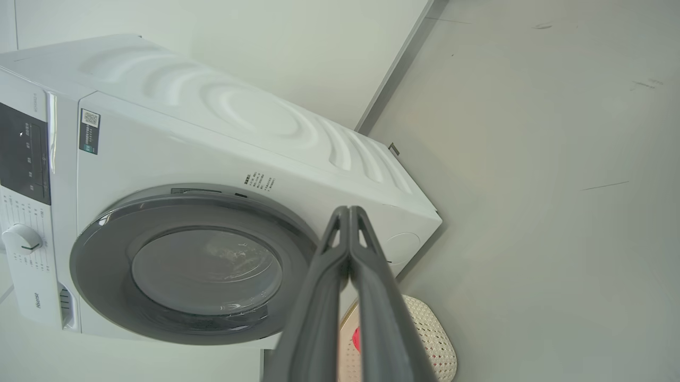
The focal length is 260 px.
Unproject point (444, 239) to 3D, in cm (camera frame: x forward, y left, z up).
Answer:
(56.2, -23.2, -10.8)

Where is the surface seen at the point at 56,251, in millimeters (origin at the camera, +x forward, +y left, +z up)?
(390, 441, -99)

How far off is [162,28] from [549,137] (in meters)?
0.975

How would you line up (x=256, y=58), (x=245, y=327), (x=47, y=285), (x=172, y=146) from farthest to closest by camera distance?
(x=256, y=58), (x=245, y=327), (x=47, y=285), (x=172, y=146)

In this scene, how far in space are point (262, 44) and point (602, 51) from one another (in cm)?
79.6

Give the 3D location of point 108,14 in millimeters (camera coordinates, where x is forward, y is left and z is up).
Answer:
(682, 627, 481)

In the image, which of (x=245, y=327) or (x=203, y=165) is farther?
(x=245, y=327)

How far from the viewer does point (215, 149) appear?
361mm

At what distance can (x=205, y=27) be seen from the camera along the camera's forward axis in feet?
2.434

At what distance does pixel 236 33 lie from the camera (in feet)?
2.511

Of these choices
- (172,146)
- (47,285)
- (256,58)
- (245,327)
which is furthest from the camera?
(256,58)

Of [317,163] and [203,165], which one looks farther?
[317,163]

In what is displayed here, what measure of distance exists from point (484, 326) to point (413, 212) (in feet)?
0.767

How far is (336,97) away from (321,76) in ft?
0.286

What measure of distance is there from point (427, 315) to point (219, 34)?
91.0cm

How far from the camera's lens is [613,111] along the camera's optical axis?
1.128ft

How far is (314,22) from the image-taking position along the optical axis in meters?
0.784

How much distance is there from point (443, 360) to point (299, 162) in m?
0.418

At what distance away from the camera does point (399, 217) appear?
50.2 cm

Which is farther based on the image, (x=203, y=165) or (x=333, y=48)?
(x=333, y=48)

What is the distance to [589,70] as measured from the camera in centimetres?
38.3

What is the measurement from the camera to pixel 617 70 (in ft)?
1.128

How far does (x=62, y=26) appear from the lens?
66.5cm
